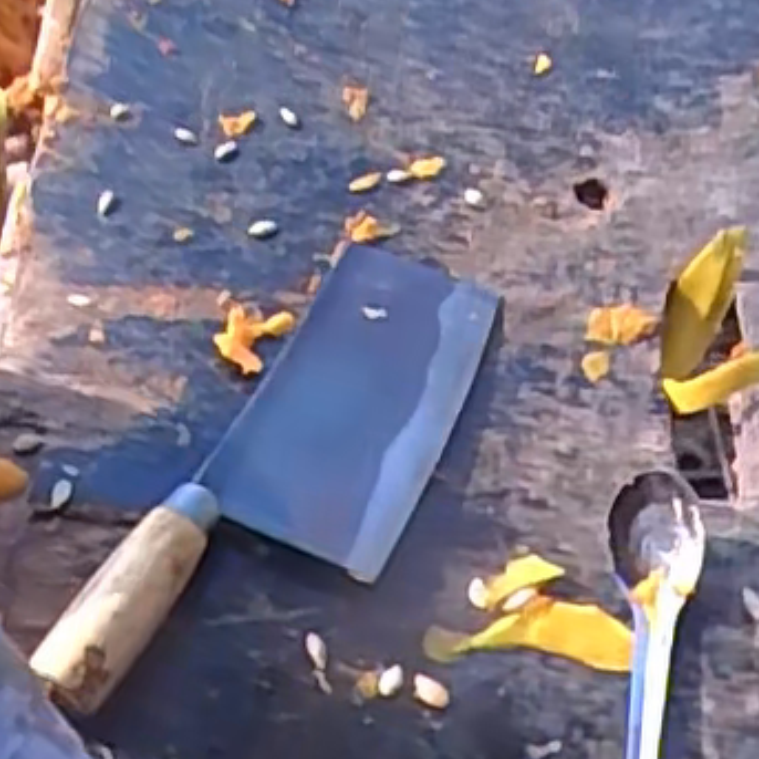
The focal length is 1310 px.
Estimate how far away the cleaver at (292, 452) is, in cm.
54.3
